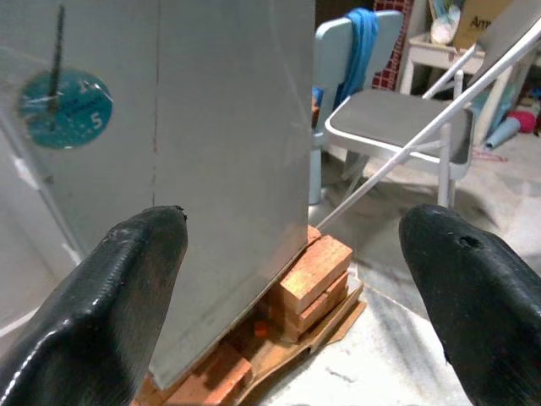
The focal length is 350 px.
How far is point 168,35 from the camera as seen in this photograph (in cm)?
34.6

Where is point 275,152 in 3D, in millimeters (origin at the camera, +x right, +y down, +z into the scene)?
(3, -85, 588)

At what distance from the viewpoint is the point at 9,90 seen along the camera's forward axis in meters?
0.261

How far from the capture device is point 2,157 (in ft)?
0.973

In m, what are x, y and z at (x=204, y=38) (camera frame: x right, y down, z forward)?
(-0.077, -0.183, 0.383)

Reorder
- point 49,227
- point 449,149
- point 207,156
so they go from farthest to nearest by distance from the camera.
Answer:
point 449,149 > point 207,156 > point 49,227

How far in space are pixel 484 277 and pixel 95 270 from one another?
0.074m

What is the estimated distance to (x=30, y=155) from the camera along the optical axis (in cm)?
28.8

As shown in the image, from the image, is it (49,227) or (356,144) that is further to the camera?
(356,144)

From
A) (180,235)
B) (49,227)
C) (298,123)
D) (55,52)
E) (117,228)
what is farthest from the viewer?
(298,123)

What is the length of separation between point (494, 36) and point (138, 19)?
84.5 centimetres

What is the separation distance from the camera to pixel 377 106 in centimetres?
100.3

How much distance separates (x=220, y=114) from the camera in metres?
0.448

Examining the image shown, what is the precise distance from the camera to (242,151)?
514 millimetres

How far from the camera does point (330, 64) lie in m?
0.980

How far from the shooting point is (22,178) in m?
0.301

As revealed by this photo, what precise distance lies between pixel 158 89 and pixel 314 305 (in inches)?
24.20

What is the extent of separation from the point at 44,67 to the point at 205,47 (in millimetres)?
172

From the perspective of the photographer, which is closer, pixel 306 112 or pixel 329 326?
pixel 306 112

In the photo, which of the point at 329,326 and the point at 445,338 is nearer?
the point at 445,338

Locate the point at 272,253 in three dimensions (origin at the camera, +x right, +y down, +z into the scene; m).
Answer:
(-0.002, 0.104, 0.715)

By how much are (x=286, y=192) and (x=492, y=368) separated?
0.611 m

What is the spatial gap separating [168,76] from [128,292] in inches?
13.57
